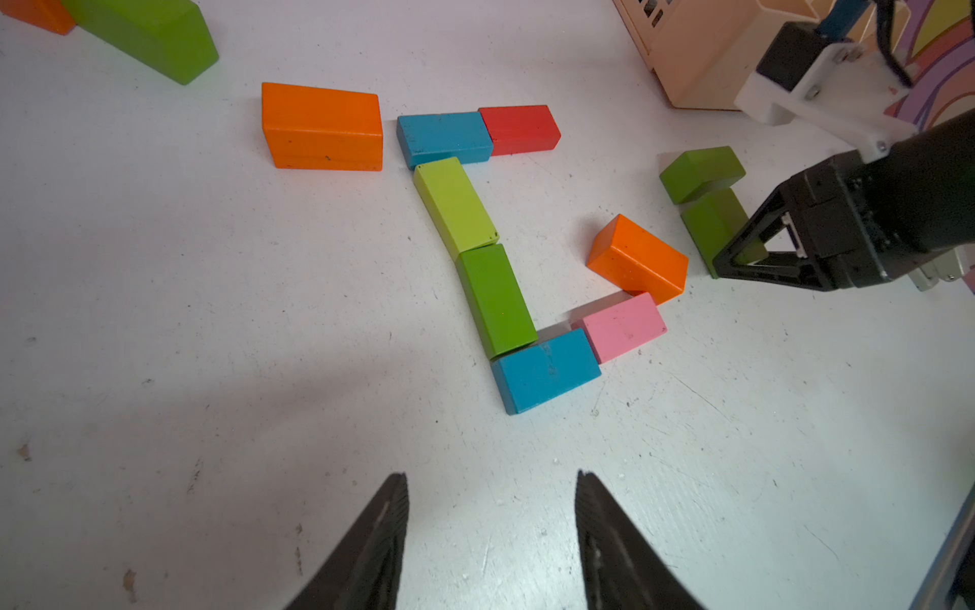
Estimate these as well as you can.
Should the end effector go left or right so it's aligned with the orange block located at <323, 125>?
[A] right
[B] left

[B]

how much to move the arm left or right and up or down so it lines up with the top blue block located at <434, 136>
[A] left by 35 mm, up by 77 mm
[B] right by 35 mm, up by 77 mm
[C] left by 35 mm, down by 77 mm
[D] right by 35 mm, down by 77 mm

[A]

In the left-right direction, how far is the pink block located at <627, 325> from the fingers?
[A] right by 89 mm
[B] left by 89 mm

[A]

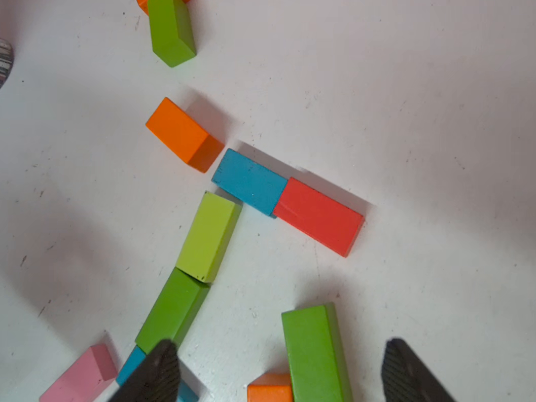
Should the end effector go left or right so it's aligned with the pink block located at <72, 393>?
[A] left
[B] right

[A]

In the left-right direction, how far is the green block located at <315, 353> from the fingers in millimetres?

Right by 18 mm

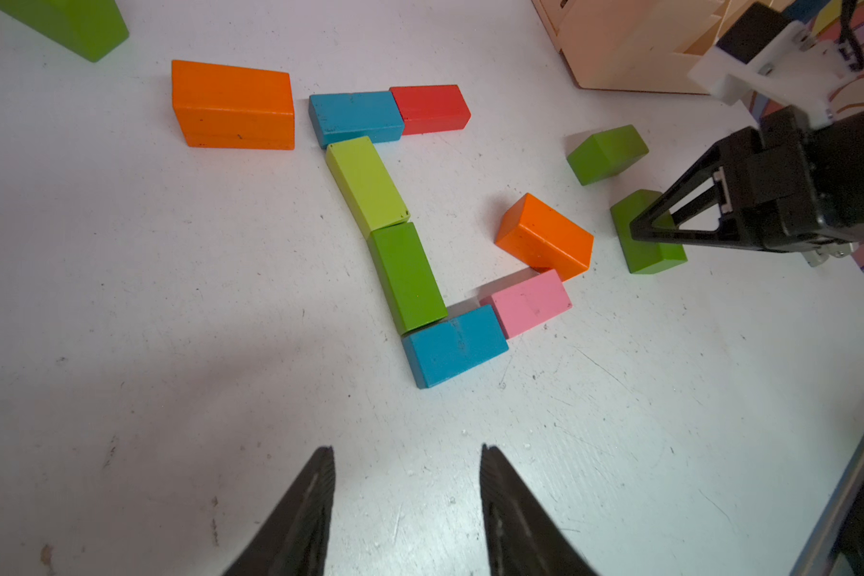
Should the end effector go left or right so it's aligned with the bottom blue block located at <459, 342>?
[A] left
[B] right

[B]

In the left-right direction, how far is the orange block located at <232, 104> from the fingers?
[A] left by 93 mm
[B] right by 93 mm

[A]

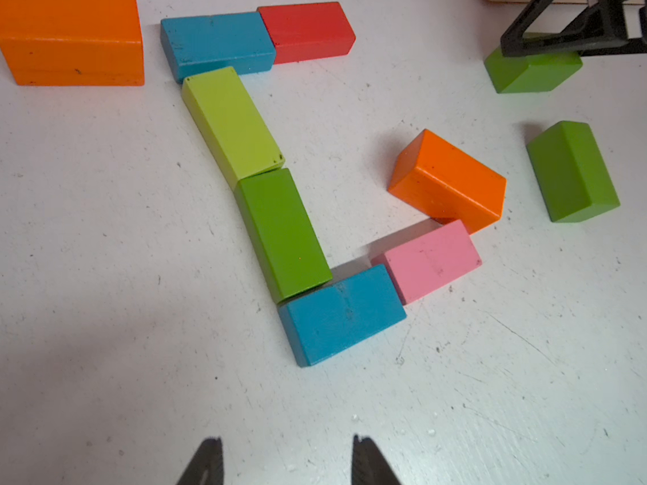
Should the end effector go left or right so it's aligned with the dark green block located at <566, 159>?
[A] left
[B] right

[B]

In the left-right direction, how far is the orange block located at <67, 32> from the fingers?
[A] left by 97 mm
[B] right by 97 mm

[A]

